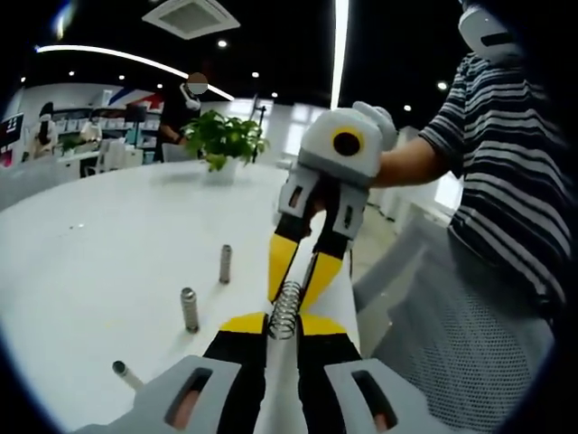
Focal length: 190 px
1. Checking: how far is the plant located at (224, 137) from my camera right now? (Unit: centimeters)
About 71.8 cm.
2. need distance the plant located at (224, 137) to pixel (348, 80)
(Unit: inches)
About 146.3 in.
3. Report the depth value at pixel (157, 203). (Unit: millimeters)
About 454 mm.
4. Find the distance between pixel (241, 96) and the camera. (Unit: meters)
About 4.319 m.
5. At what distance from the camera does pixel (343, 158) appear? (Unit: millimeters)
About 160 mm.
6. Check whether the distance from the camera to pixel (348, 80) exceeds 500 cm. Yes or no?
No.
